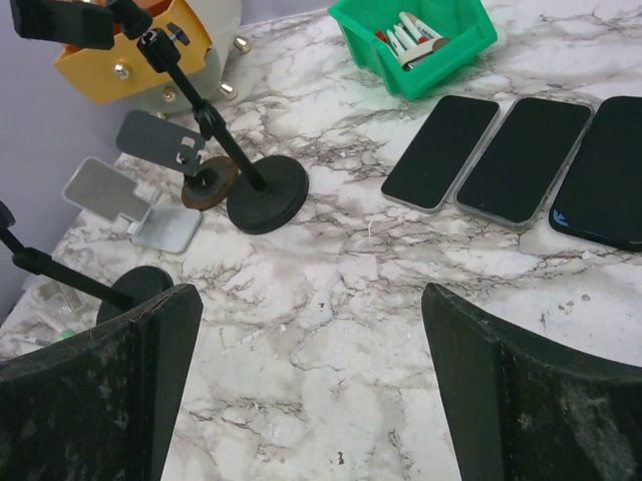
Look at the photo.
### Let me know the depth of the spot at pixel x=606, y=354. (in cm) No need to be exact. Tell me briefly.
28 cm from the camera.

### I want to know how far the spot at pixel x=239, y=397 is from the camera. (in cm) No need to be exact. Tell me briefly.
Somewhere near 38 cm.

### Is the spot at pixel x=162, y=429 more distant from the camera than 6 cm?
yes

### Compared with the spot at pixel x=175, y=201, is the spot at pixel x=489, y=74 closer to the camera?
yes

### how far is it the spot at pixel x=162, y=429 to the spot at pixel x=489, y=74
(in cm) No need to be exact. Tell me briefly.
Best guess: 49 cm.

### Camera distance of the spot at pixel x=105, y=145? (in cm) No need to be exact. Answer in a sentence.
The camera is 74 cm from the spot at pixel x=105, y=145.

### Is the camera more than 5 cm away from the spot at pixel x=114, y=366?
yes

### How far is it from the spot at pixel x=114, y=366 over to the spot at pixel x=606, y=354? (in cm) No need to be exact. Answer in a sentence.
It's about 32 cm.

